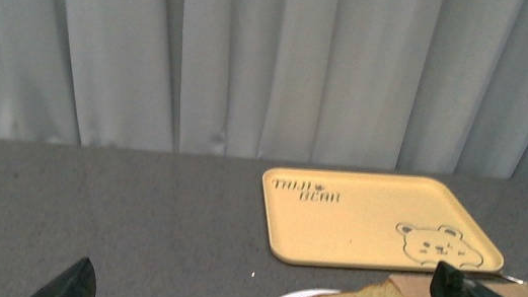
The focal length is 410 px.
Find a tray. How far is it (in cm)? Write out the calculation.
Location: (336, 219)
Edges: (266, 214), (480, 228)
Size in the image = sqrt((480 - 266)**2 + (228 - 214)**2) = 214 px
Actual size ~ 31.4 cm
Distance = focal length * actual size / size in the image = 410 * 31.4 / 214 = 60.2 cm
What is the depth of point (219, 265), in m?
0.506
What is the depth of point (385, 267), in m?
0.515
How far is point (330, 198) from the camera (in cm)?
65.0
